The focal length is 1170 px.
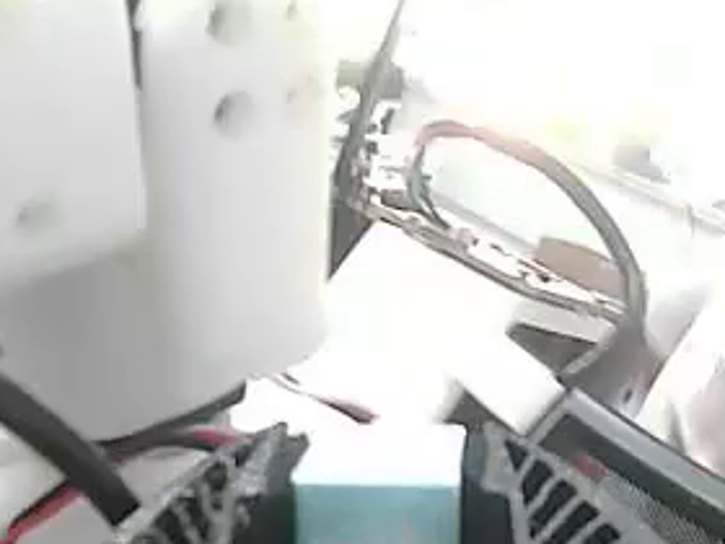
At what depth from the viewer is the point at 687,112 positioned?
282.7 centimetres

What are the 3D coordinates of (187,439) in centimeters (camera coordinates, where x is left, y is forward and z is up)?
(2.7, 18.7, -2.6)

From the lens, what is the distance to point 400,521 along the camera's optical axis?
4.94 inches

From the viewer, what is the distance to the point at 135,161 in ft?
0.502

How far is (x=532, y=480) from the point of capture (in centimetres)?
12.3

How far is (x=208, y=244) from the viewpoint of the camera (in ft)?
0.552

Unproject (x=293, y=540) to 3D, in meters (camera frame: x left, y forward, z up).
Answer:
(0.007, 0.129, -0.029)

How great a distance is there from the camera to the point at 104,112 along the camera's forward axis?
0.147 meters

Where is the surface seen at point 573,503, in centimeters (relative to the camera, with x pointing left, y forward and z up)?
(-2.1, 11.4, -2.3)

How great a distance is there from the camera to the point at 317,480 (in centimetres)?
12.6

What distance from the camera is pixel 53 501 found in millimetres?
193

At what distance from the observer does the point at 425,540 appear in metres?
0.126
